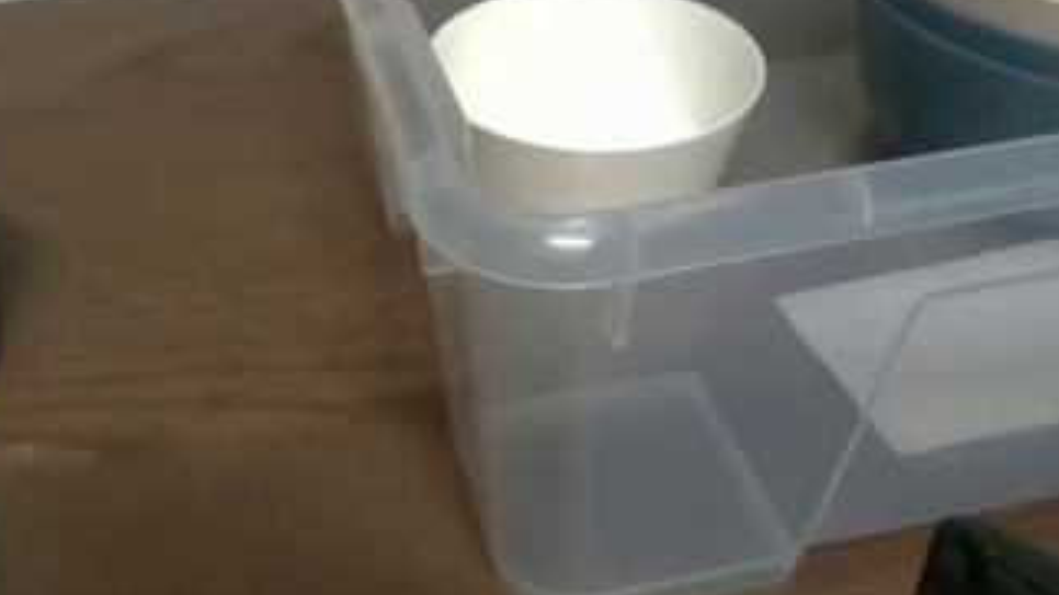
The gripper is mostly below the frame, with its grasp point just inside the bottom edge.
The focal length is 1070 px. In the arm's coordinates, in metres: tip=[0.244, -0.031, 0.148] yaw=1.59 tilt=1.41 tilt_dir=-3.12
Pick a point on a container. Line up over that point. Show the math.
Container: at (639, 235)
Where the gripper would land: below the image
Offset right in the image ≈ 0.043 m
Offset up in the image ≈ 0.087 m
Image right, in the arm's axes = (cos(yaw), sin(yaw)) = (cos(1.59), sin(1.59)) = (-0.019, 1.000)
Image up, in the arm's axes = (-sin(yaw), cos(yaw)) = (-1.000, -0.019)
Move = offset right × image right + offset up × image up = 0.043 × (-0.019, 1.000) + 0.087 × (-1.000, -0.019) = (-0.088, 0.041) m
Target = tip + move = (0.244, -0.031) + (-0.088, 0.041) = (0.156, 0.010) m
Distance to move = √((-0.088)² + 0.041²) = 0.097 m
Lined up already (within 0.02 m)? 0.097 ≥ 0.02, so no
